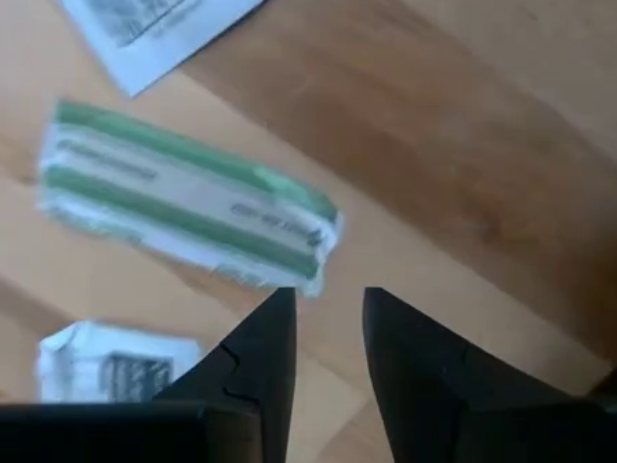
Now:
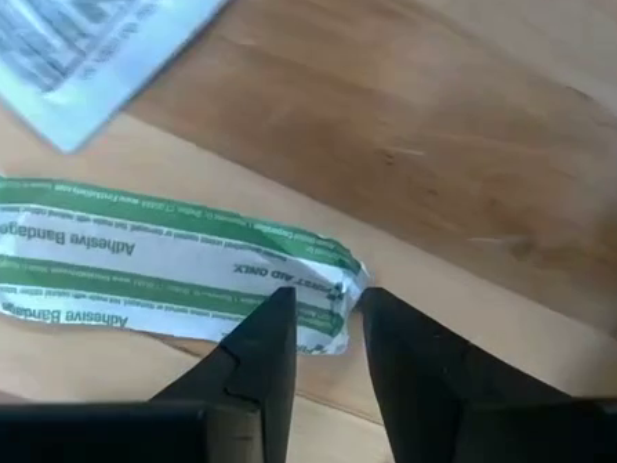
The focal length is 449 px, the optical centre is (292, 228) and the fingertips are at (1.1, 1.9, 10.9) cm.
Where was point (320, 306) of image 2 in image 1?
[300, 250]
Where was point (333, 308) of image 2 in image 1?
[311, 254]
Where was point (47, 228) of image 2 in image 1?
[99, 151]
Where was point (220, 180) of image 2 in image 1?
[240, 132]
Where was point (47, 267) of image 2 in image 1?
[91, 181]
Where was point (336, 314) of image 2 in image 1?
[313, 259]
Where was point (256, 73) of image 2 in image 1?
[288, 55]
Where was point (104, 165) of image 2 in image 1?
[154, 110]
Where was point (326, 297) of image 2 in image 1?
[306, 243]
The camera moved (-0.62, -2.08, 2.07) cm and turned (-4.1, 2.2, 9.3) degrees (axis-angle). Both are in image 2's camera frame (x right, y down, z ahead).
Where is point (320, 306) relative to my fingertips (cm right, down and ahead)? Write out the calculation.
Same point in image 1: (300, 250)
Lens distortion: small
Without the rotation = (300, 250) rotated by (4.1, -2.2, -9.3) degrees = (284, 218)
Shift in y = 218 - 306 = -88 px
Pixels from centre = 218 - 228 = -10 px
Depth = (focal length × move down - pixels from centre × move ahead) / shift = (449 × (-2.08) - (-10) × 2.07) / (-88) = (-933.92 - (-20.7)) / (-88) = -913.22 / (-88) = 10.4 cm
Right of the camera = (x - centre x) × depth / focal length = (320 - 292) × 10.4 / 449 = 0.6 cm
Down from the camera = (y - centre y) × depth / focal length = (306 - 228) × 10.4 / 449 = 1.8 cm
Offset = (right, down, depth) - fingertips = (0.6, 1.8, 10.4) - (1.1, 1.9, 10.9) = (-0.5, -0.1, -0.5) cm
Would the fingertips close on that exact spot? yes
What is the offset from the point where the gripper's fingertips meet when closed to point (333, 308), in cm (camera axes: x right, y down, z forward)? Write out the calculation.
Same point in image 1: (311, 254)
Lens distortion: small
Without the rotation = (311, 254) rotated by (4.1, -2.2, -9.3) degrees = (295, 220)
Shift in y = 220 - 308 = -88 px
Pixels from centre = 220 - 228 = -8 px
Depth = (focal length × move down - pixels from centre × move ahead) / shift = (449 × (-2.08) - (-8) × 2.07) / (-88) = (-933.92 - (-16.56)) / (-88) = -917.36 / (-88) = 10.4 cm
Right of the camera = (x - centre x) × depth / focal length = (333 - 292) × 10.4 / 449 = 0.9 cm
Down from the camera = (y - centre y) × depth / focal length = (308 - 228) × 10.4 / 449 = 1.9 cm
Offset = (right, down, depth) - fingertips = (0.9, 1.9, 10.4) - (1.1, 1.9, 10.9) = (-0.2, 0.0, -0.5) cm
Would the fingertips close on that exact spot? yes
